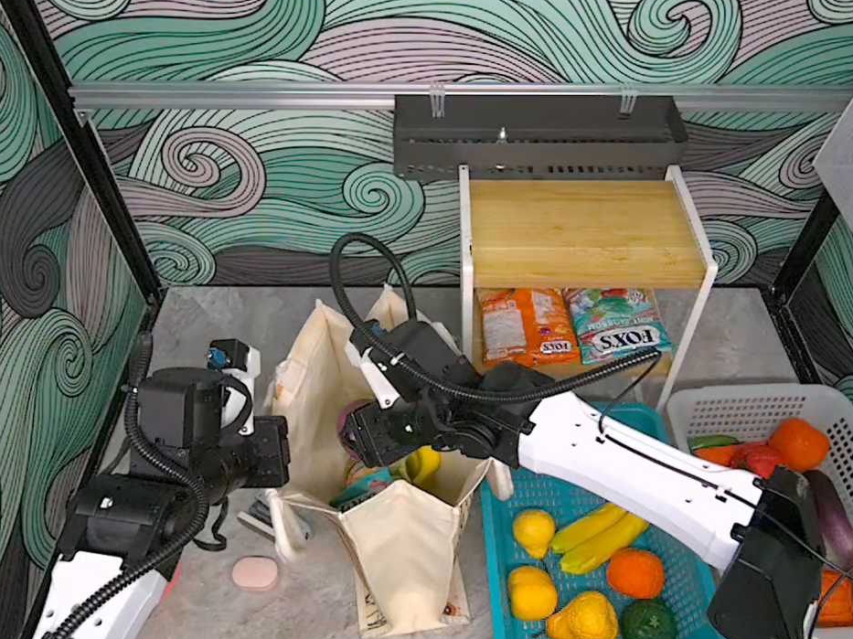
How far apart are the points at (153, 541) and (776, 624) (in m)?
0.446
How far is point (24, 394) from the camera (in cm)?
90.6
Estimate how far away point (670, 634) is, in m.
0.796
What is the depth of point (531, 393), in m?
0.564
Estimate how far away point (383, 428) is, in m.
0.698
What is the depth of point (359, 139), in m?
1.043
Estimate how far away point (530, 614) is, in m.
0.821
